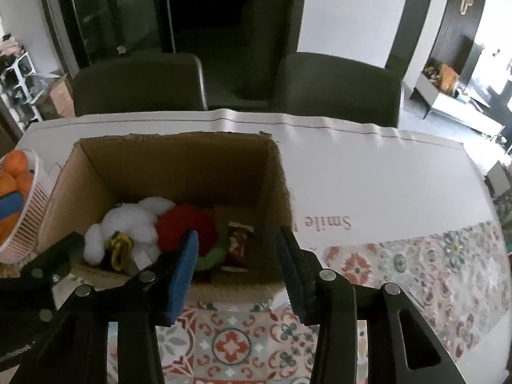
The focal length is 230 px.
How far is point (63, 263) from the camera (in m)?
0.092
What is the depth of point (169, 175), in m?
0.270
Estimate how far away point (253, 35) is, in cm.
121.6
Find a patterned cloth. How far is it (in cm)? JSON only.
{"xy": [233, 344], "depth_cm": 22.6}
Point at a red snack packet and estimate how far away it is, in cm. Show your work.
Position in the image: (238, 243)
Edge pixels: (234, 272), (242, 224)
Size in the image = √((242 - 234)² + (272 - 224)²) = 49 px
Actual size ≈ 6.4 cm
Depth = focal length × actual size / size in the image = 230 × 6.4 / 49 = 30.0 cm
